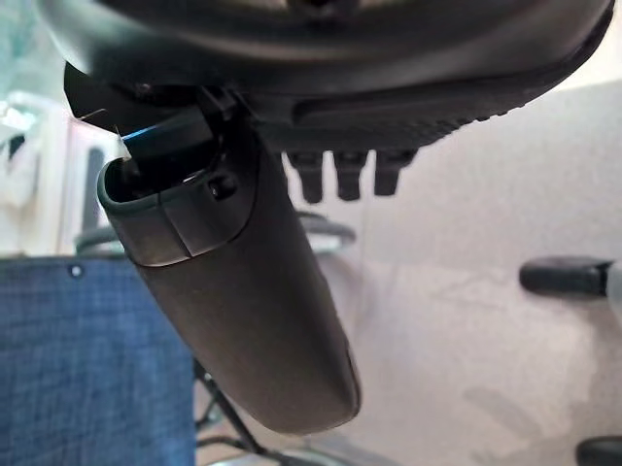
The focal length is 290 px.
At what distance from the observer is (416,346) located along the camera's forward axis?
1.889 feet

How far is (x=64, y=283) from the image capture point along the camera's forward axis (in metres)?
0.338

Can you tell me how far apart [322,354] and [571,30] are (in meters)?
0.082

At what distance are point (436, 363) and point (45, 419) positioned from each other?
1.908ft

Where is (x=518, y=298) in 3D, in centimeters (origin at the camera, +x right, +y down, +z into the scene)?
(36.1, 9.7, 50.3)

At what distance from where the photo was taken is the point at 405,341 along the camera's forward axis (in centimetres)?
58.5

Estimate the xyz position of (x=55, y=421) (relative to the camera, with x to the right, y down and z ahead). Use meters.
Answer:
(-0.275, 0.195, 0.313)

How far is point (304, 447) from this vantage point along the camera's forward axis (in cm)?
66.3

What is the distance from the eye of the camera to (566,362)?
1.529 ft

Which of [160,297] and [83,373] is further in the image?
[83,373]

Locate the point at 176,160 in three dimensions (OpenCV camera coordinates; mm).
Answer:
(-26, -16, 57)

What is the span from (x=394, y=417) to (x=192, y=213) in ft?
2.189

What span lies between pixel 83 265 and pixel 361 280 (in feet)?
1.586

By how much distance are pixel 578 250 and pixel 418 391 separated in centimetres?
36.8

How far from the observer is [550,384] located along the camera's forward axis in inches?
18.68

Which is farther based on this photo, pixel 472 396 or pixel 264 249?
pixel 472 396

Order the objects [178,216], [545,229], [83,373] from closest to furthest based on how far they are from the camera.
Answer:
[178,216] → [83,373] → [545,229]

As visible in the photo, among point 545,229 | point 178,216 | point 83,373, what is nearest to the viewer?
point 178,216

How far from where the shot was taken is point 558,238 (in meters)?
0.481

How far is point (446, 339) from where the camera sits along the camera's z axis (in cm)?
55.1

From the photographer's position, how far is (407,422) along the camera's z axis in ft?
1.877

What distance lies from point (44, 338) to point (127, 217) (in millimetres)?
381

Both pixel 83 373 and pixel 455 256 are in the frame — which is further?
pixel 455 256
